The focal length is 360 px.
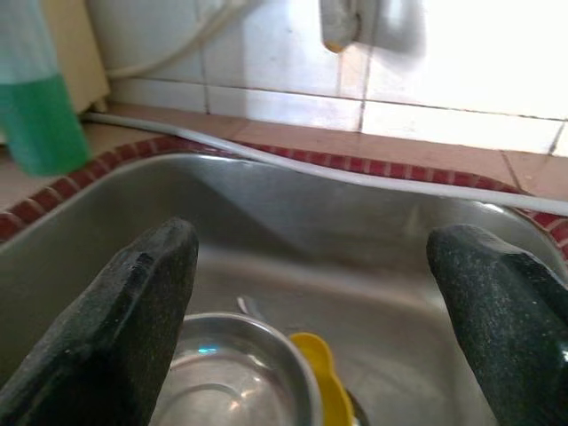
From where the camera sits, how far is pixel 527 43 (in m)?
0.327

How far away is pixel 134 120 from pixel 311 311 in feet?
0.976

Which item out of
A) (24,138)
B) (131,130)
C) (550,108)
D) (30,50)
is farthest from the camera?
(131,130)

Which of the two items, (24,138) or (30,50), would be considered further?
(24,138)

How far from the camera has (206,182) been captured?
0.396 meters

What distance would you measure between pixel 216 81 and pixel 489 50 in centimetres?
29.2

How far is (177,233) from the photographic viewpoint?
0.287 feet

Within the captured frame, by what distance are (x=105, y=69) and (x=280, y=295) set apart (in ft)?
1.185

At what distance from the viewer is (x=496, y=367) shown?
71 millimetres

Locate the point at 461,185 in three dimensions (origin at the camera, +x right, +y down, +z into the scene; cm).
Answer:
(16.4, -2.1, 32.6)

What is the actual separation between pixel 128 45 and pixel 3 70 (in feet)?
0.621

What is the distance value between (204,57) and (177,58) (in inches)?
1.43

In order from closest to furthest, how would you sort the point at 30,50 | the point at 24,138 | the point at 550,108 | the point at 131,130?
the point at 30,50
the point at 24,138
the point at 550,108
the point at 131,130

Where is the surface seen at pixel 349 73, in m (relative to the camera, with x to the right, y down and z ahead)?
(0.071, -0.145, 0.383)

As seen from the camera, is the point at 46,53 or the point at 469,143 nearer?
the point at 46,53

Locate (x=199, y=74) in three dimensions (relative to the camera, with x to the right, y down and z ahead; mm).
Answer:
(-102, -161, 431)

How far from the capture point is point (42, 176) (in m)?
0.326

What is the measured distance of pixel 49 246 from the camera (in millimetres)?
301

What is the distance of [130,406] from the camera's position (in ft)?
0.205

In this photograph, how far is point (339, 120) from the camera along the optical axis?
16.27 inches

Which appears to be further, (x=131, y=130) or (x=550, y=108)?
(x=131, y=130)

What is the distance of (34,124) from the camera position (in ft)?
0.980

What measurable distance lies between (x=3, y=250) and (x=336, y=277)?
31.3 cm
